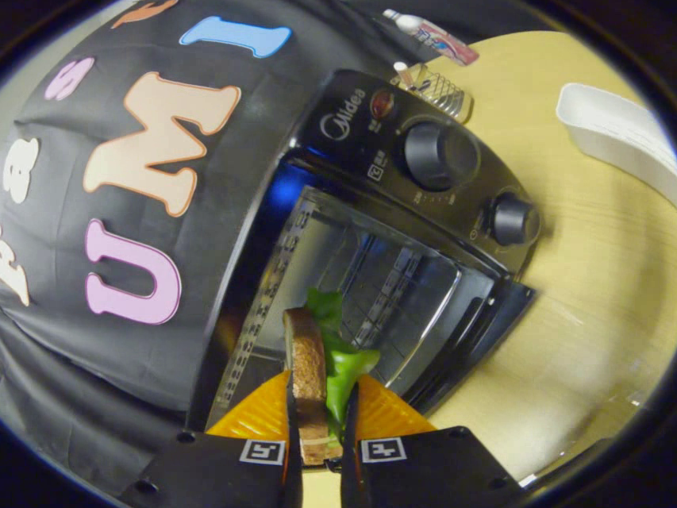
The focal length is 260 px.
Input: Based on this photo, what's the distance between the spot at 180,211 and the sandwich at pixel 311,384?
Output: 53.2 cm
Input: what is distance of the open toaster oven at pixel 413,208 to the camera
Output: 11.2 cm
Input: Depth-wise, the spot at 201,277 or the sandwich at pixel 311,384: which comes first?
Output: The sandwich at pixel 311,384
Input: In this picture, how far from the camera is the spot at 180,211?
Output: 48.0 cm
Input: Need depth of the spot at 203,317 from the camera.
Output: 56.7 cm
Input: Check whether the distance from the camera to the spot at 150,397 exceeds 100 cm. Write 1 for yes and 0 for no.
Output: 0
